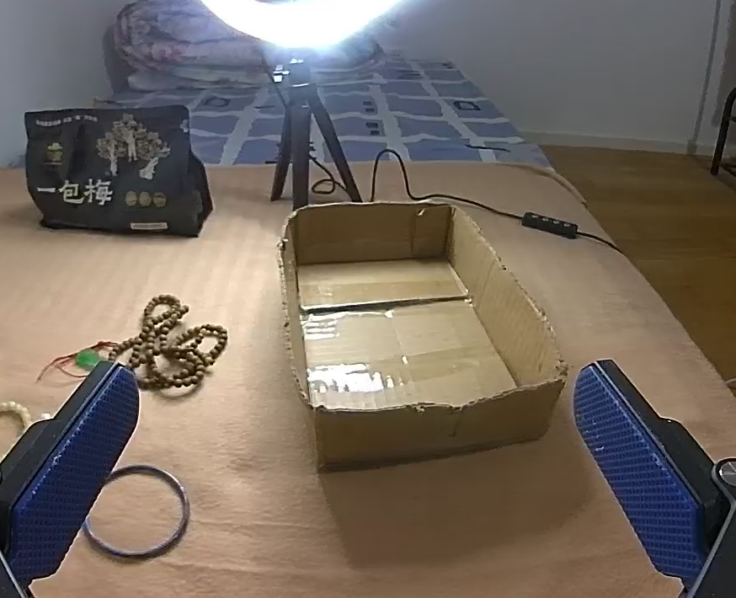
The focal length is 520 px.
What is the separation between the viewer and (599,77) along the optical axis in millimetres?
1702

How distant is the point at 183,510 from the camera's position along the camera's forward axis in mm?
290

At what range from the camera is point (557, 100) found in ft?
5.76

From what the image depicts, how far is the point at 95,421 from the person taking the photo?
0.291ft

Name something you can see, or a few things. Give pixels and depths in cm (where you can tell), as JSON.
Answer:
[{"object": "bangle", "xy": [138, 514]}, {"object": "open cardboard box", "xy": [524, 307], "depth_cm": 38.2}]

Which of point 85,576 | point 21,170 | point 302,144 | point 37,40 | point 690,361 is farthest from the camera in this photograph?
point 37,40

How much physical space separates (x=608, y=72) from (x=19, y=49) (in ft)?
6.26

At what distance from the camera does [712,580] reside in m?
0.05

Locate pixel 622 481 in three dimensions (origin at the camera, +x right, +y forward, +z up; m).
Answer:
(0.048, 0.086, -0.036)

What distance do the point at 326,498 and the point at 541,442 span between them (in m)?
0.15

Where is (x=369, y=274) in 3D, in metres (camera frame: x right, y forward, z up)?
(0.001, 0.504, 0.024)

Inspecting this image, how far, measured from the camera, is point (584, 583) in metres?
0.25

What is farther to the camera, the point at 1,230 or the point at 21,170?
the point at 21,170

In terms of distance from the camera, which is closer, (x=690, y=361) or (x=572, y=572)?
(x=572, y=572)

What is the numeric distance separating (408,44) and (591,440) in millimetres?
1766

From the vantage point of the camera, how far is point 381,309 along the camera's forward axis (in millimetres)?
457

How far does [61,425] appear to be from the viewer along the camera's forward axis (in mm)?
81

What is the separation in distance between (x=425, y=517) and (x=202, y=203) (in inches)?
17.41
